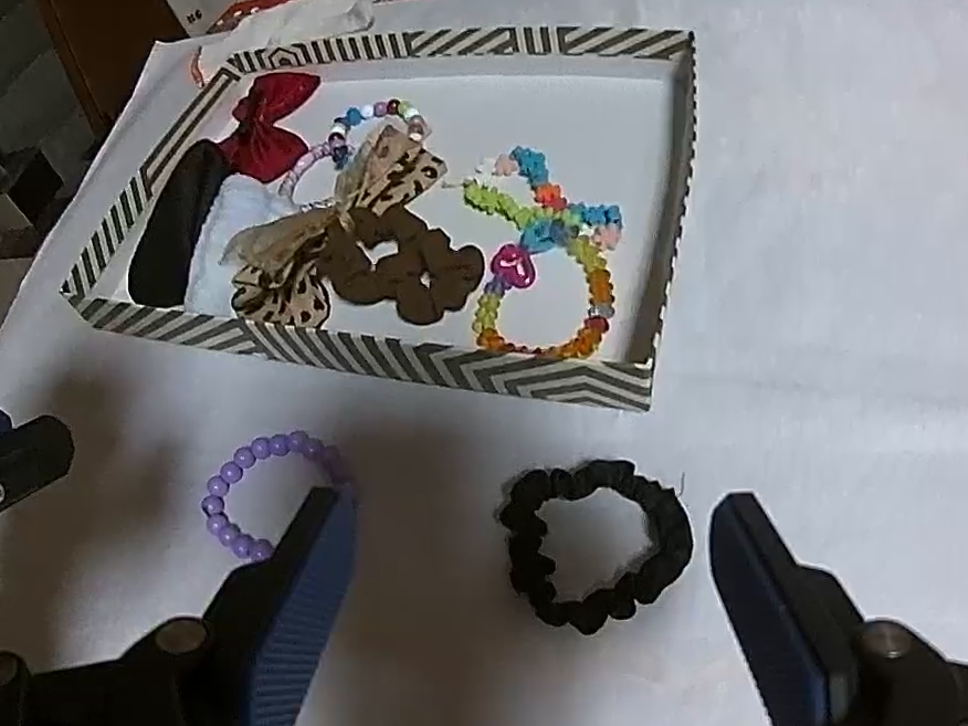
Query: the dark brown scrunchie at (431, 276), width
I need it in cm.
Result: 4.4 cm
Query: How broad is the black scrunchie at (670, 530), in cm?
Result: 6.5 cm
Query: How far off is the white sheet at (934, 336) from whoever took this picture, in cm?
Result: 26.1 cm
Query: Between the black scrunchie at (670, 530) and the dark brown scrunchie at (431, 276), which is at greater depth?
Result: the dark brown scrunchie
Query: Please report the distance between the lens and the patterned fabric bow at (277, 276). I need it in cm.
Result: 28.4 cm
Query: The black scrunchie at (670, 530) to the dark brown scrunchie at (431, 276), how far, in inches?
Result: 6.0 in
